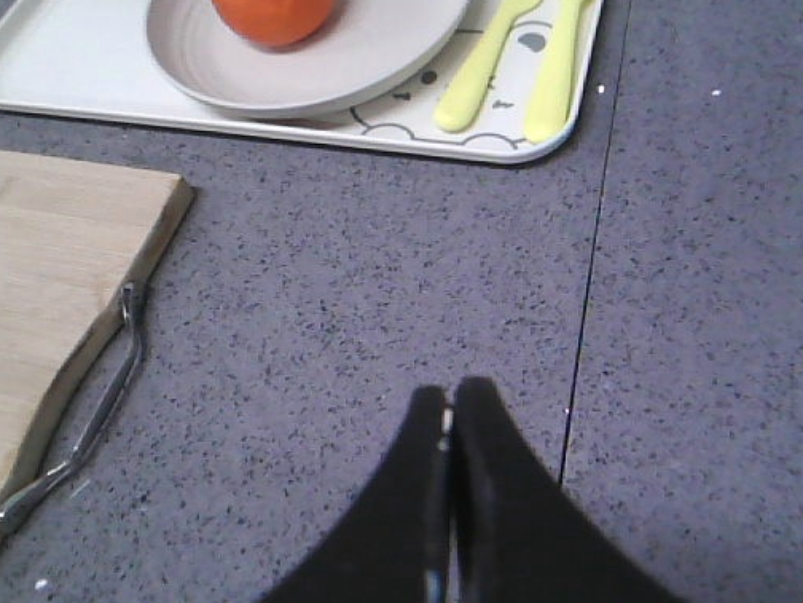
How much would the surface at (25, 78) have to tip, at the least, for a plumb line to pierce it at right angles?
About 1 deg.
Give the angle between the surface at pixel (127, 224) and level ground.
About 1 deg.
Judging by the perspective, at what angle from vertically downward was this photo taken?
About 33 deg.
